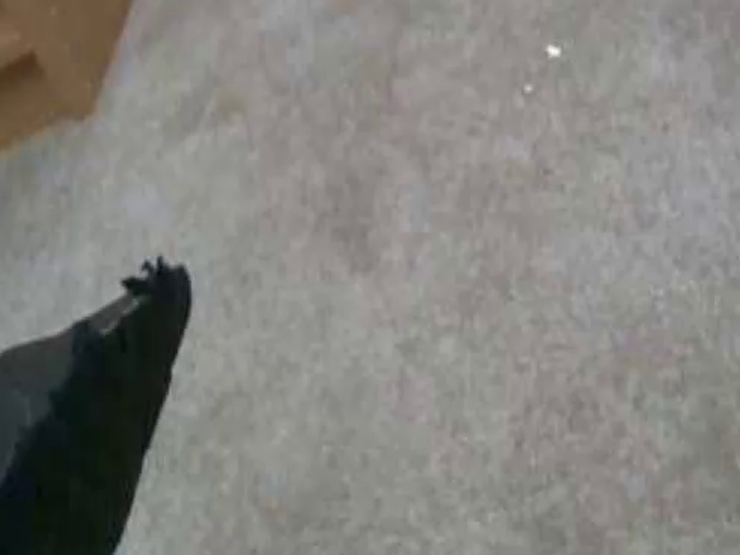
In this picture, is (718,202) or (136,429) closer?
(136,429)

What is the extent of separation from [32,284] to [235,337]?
200mm

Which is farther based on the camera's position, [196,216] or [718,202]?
[196,216]

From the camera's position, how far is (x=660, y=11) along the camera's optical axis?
0.412m

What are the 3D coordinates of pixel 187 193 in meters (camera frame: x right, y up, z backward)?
(-0.123, 0.043, -0.512)

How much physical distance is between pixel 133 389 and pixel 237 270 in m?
0.339

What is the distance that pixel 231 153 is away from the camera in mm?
518

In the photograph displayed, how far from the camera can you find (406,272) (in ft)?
1.255

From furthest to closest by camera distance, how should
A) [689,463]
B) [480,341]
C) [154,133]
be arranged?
[154,133] → [480,341] → [689,463]

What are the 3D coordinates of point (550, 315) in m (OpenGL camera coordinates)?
(0.083, -0.013, -0.329)

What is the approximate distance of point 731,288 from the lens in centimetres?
29.6

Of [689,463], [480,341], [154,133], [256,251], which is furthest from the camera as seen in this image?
[154,133]

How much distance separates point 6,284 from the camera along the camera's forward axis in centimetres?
54.2

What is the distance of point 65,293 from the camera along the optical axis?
50.6cm

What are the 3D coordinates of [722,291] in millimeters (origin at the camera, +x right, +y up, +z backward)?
(149, -4, -297)

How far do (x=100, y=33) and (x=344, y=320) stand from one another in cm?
42.5

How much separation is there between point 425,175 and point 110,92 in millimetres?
349

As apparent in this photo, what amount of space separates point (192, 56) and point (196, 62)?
0.039 feet

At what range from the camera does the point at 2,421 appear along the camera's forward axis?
8.6cm

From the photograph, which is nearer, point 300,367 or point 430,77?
point 300,367

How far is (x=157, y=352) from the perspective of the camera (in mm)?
113

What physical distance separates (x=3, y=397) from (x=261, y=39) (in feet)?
1.715

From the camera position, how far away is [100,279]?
499 mm
